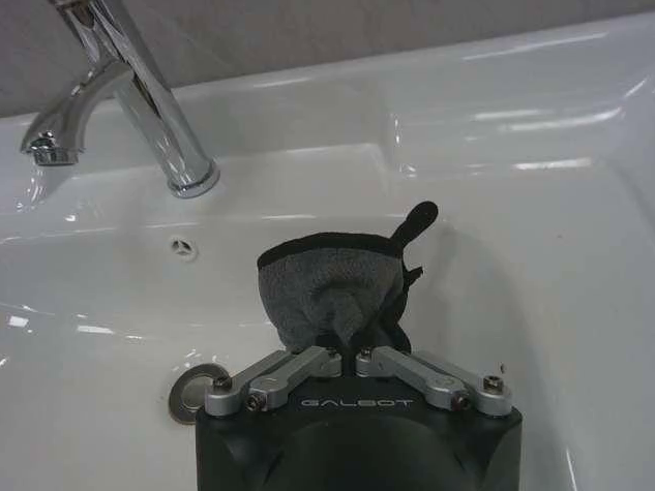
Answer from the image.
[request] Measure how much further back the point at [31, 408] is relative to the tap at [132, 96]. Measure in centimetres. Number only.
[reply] 7.8
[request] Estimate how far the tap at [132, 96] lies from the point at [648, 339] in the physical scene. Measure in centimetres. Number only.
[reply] 36.4
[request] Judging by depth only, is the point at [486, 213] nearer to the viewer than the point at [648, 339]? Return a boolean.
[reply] false
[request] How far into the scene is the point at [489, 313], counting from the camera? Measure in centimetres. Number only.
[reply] 23.5
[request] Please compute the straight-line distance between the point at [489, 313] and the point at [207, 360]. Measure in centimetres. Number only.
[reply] 27.1
